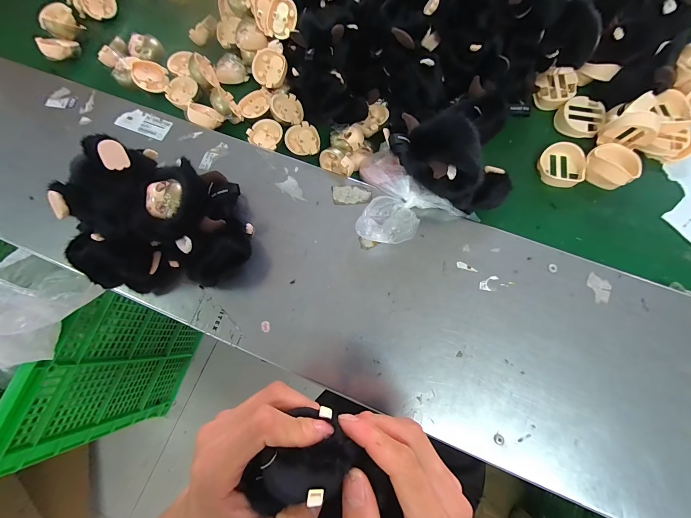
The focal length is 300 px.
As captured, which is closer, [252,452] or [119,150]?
[252,452]

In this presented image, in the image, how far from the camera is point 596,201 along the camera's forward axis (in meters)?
0.381

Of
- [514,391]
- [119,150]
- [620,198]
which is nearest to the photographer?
[119,150]

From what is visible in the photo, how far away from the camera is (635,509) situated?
0.272 metres

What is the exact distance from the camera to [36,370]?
507 mm

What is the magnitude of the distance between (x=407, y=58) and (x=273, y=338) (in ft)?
1.167

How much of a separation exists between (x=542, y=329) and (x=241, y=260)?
0.332m

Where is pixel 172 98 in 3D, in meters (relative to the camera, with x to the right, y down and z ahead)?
(-0.257, -0.240, 0.442)

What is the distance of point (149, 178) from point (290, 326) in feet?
0.689

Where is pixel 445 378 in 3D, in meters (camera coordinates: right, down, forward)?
(0.105, 0.125, 0.310)

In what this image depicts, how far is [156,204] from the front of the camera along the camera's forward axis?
0.296 metres

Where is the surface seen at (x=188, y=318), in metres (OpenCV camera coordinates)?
(-0.178, 0.067, 0.337)

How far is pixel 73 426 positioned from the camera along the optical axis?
630mm

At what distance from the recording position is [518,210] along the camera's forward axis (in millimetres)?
380

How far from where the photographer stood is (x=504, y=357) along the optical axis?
312 millimetres

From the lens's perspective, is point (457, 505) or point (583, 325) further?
point (583, 325)

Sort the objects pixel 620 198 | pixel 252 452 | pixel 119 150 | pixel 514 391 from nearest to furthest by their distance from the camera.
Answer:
pixel 252 452 → pixel 119 150 → pixel 514 391 → pixel 620 198

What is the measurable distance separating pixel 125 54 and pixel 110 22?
0.121 metres

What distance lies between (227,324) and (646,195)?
54.3 cm

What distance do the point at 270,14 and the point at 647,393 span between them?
647 mm

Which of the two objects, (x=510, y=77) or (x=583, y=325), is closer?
(x=583, y=325)

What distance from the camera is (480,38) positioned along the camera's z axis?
347 mm

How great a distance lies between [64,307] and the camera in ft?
1.155
